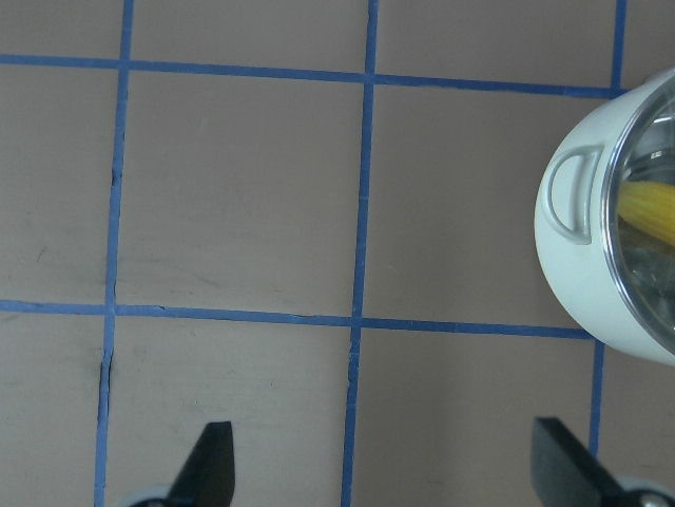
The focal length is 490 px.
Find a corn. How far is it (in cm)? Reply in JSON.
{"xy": [645, 201], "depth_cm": 39.9}
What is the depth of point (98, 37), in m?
0.47
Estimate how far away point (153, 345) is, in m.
0.47
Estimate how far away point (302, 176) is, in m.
0.48
